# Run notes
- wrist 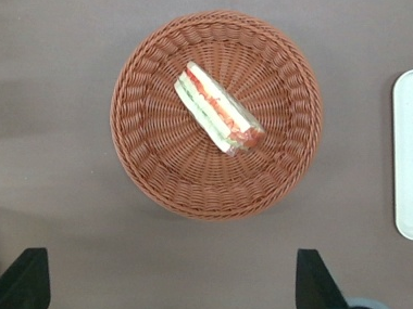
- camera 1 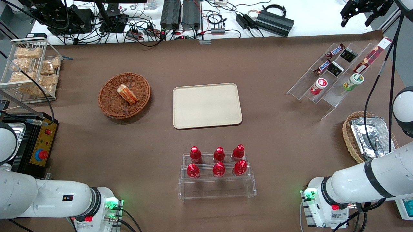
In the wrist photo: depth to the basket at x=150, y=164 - 628 millimetres
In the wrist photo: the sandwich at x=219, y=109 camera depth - 542 millimetres
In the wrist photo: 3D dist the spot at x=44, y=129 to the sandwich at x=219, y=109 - 285 millimetres
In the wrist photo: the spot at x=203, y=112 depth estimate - 555 millimetres
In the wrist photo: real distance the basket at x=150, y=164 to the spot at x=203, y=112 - 128 millimetres
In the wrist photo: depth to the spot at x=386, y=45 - 614 millimetres
